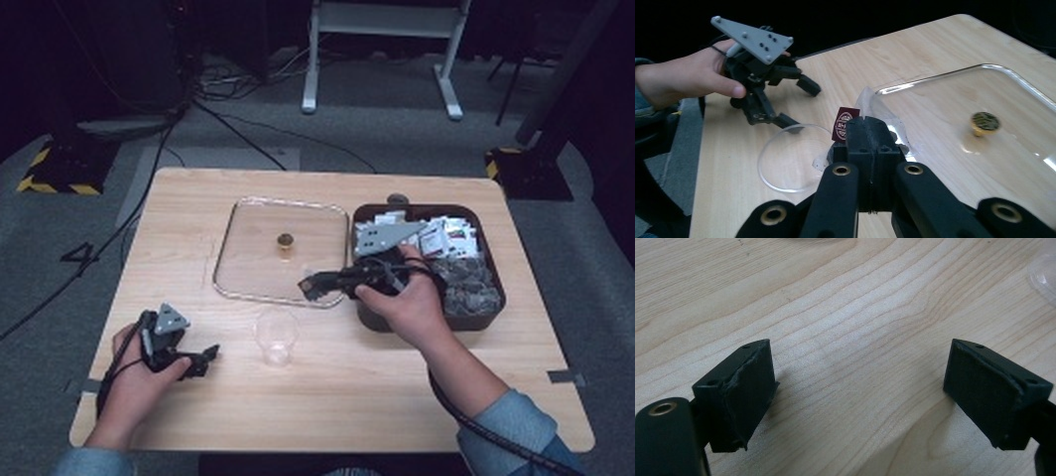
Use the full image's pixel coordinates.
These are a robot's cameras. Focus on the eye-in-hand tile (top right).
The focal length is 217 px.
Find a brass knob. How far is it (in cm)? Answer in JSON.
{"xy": [985, 122], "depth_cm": 26.5}
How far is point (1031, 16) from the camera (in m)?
1.18
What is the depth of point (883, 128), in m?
0.10
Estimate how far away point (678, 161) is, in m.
1.08
